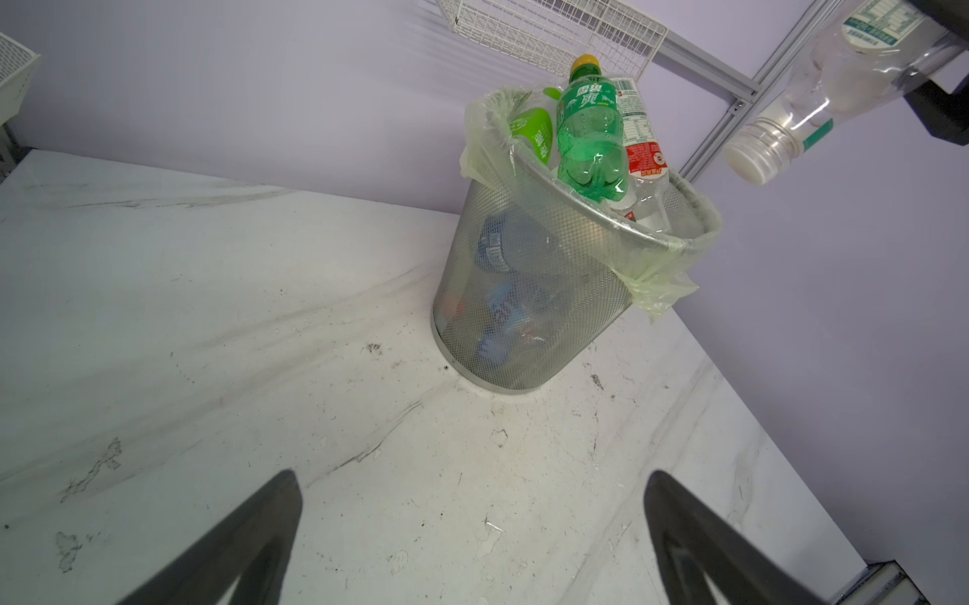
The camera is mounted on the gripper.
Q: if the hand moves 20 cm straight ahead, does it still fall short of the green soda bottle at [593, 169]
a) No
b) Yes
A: b
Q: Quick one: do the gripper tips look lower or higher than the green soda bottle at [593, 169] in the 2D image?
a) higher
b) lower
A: b
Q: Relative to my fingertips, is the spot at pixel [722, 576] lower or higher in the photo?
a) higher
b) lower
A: b
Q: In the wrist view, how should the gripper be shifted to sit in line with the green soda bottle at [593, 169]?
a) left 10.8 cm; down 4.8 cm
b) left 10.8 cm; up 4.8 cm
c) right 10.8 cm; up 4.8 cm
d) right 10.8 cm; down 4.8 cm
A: c
